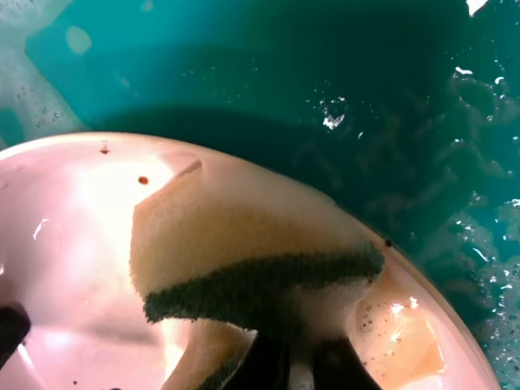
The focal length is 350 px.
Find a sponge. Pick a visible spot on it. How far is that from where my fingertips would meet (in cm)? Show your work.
Where the fingertips would meet: at (299, 322), depth ~ 9.5 cm
Sponge: at (254, 259), depth ~ 7.2 cm
Forward = object depth - fingertip depth = 7.2 - 9.5 = -2.3 cm
Right of the fingertips ~ -0.9 cm
Down from the fingertips ~ -2.1 cm
Total distance = sqrt(forward**2 + right**2 + down**2) = sqrt((-2.3)**2 + (-0.9)**2 + (-2.1)**2) = 3.2 cm
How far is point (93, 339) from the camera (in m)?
0.126
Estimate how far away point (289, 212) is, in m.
0.076
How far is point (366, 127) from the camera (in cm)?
8.2
